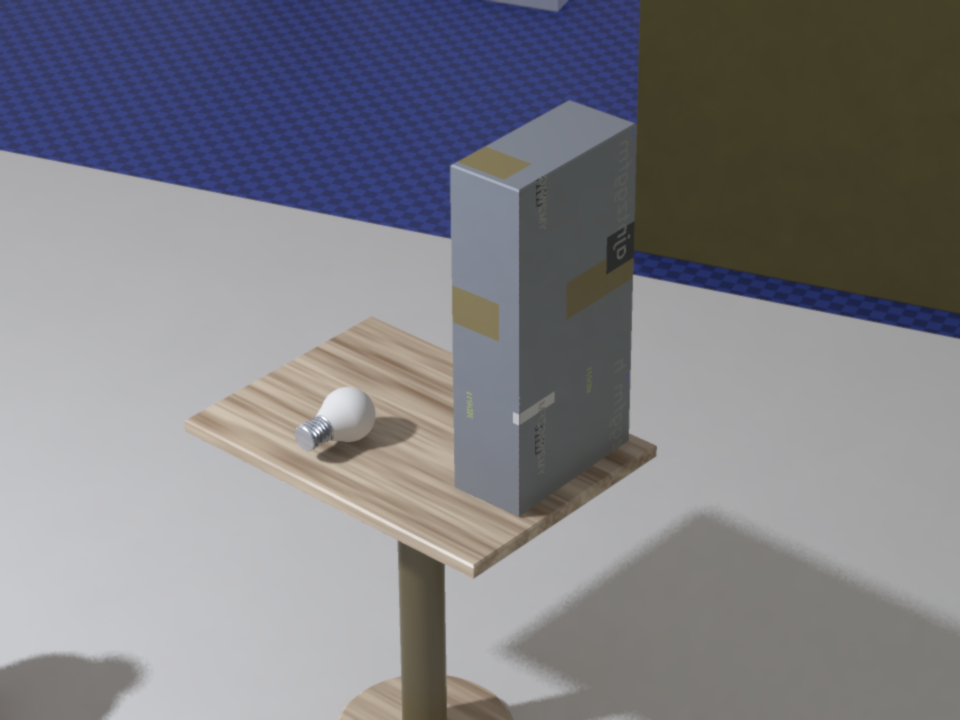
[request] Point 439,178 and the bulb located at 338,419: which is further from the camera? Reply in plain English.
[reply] Point 439,178 is deeper.
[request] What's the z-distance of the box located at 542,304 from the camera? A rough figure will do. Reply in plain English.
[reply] Roughly 1.3 m.
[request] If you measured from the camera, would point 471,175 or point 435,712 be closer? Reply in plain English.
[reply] Point 471,175 is in front.
